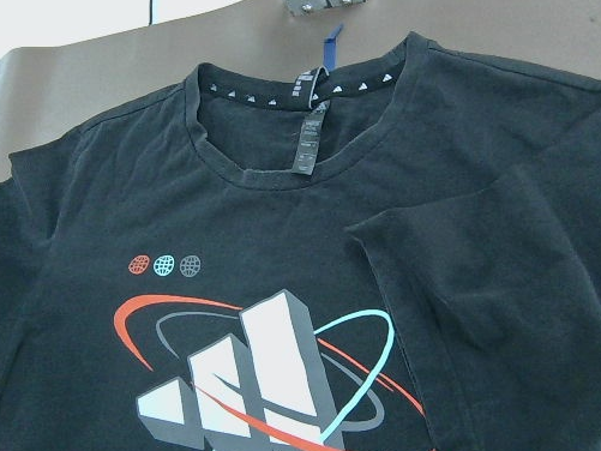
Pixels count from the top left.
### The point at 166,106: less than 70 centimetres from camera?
Yes.

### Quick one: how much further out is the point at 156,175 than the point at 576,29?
8.5 centimetres.

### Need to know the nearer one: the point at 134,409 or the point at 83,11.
The point at 134,409.

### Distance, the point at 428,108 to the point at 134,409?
30.1 centimetres.

